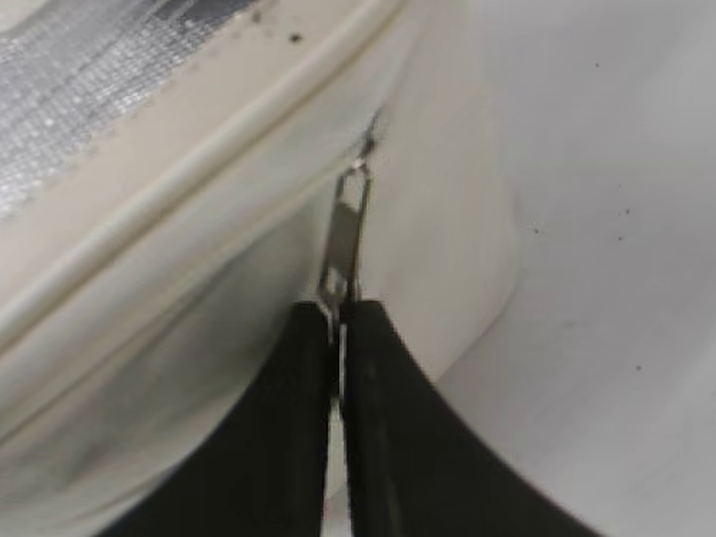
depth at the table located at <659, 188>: 23 centimeters.
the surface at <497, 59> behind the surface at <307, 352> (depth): 16 centimeters.
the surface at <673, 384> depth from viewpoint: 20 centimeters.
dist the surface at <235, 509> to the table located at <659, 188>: 20 centimeters.
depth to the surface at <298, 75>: 8 centimeters.
